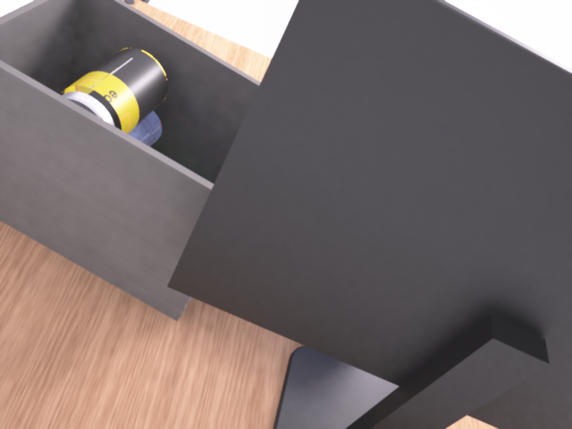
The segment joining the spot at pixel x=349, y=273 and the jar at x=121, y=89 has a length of 30.9 centimetres.
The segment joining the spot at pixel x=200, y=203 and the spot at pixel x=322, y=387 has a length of 29.3 centimetres.
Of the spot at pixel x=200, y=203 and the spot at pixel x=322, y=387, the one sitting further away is the spot at pixel x=322, y=387.
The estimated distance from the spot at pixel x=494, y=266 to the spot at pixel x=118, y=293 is 43.0 centimetres.
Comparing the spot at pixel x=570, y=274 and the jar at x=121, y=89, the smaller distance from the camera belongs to the spot at pixel x=570, y=274.
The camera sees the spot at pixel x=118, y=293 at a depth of 66.5 centimetres.
